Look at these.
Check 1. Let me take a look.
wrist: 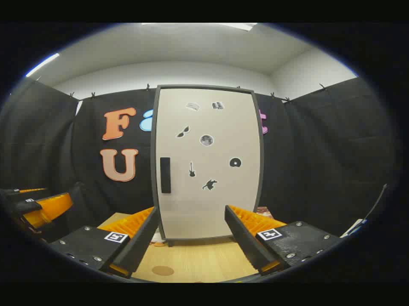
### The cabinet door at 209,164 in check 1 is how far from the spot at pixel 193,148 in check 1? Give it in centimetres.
About 8.1 cm.

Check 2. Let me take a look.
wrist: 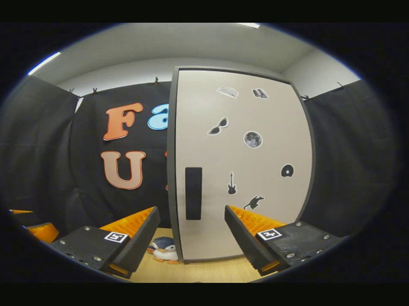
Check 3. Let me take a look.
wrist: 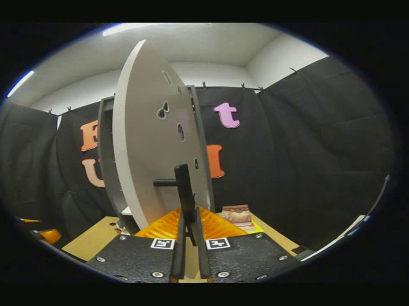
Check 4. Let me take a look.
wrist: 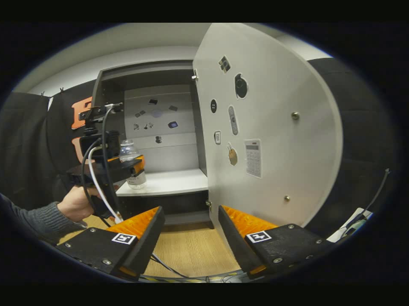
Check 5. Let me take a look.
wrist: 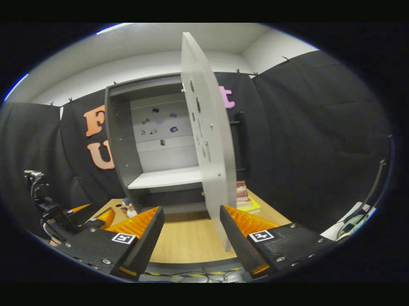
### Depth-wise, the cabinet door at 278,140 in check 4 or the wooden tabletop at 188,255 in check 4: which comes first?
The cabinet door is closest.

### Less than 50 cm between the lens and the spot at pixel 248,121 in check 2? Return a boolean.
true

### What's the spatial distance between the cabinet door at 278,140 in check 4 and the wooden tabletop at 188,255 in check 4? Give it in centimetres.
Looks like 67.5 cm.

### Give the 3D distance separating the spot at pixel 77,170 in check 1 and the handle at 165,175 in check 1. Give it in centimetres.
They're about 97.7 cm apart.

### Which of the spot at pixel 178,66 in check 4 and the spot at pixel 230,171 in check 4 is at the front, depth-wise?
The closer one is the spot at pixel 230,171 in check 4.

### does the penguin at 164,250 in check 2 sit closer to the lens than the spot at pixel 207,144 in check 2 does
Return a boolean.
false

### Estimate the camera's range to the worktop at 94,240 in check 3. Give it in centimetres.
51.3 cm, roughly.

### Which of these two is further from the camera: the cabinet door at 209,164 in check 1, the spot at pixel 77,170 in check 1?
The spot at pixel 77,170 in check 1.

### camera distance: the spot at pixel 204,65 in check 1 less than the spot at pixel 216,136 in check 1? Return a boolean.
false

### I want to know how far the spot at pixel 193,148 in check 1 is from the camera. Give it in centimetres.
Depth: 44.7 cm.

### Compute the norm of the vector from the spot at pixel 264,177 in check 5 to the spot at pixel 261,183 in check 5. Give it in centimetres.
Somewhere around 6.8 cm.

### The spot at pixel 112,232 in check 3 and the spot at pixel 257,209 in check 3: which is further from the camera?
It would be the spot at pixel 257,209 in check 3.

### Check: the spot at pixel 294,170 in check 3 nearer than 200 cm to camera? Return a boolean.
true

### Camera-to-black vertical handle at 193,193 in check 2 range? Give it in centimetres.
It's 27.2 cm away.

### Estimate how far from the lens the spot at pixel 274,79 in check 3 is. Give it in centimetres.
It's 146.1 cm away.

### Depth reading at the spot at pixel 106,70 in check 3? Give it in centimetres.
123.6 cm or so.

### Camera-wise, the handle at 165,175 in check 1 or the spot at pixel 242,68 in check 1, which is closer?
Closer: the handle at 165,175 in check 1

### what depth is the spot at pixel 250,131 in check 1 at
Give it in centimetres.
That's 48.5 cm.

